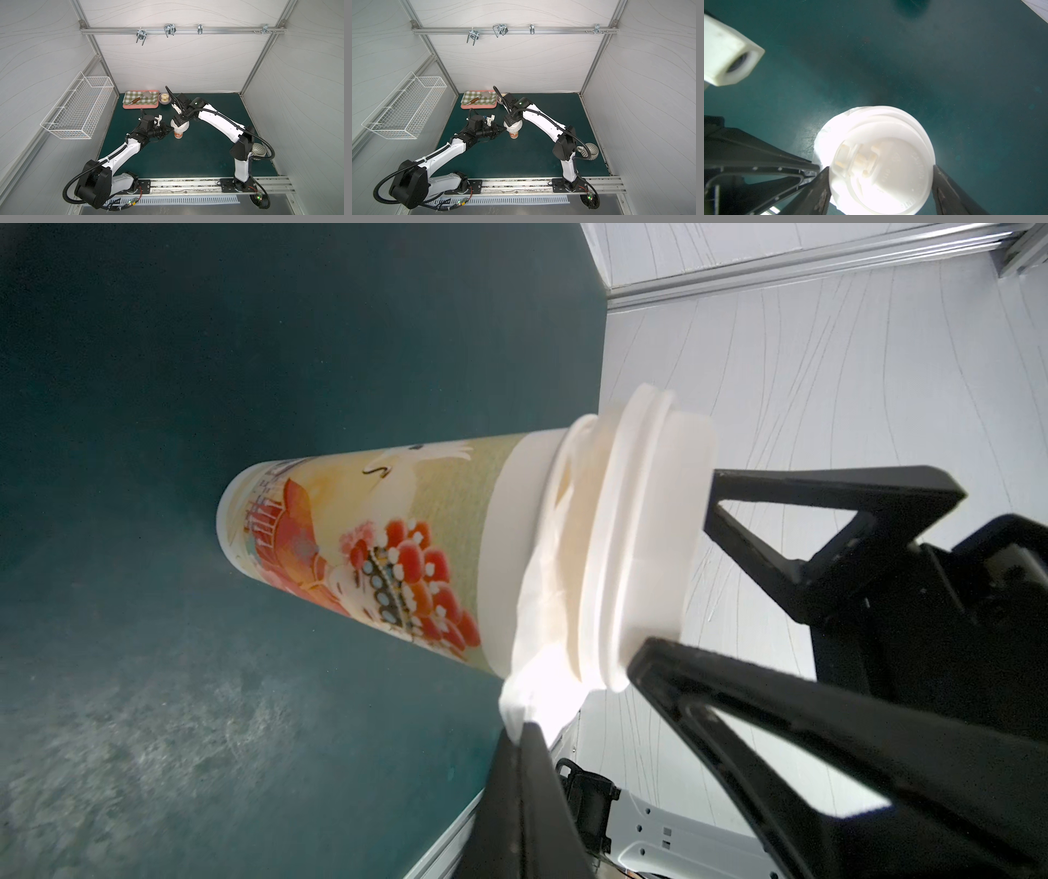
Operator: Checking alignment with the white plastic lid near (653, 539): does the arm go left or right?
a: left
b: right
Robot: b
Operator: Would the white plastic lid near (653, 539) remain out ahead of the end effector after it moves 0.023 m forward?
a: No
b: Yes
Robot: a
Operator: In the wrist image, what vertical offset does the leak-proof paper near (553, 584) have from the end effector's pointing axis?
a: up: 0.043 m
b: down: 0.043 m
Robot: a
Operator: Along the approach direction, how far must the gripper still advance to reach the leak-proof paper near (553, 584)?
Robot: 0.007 m
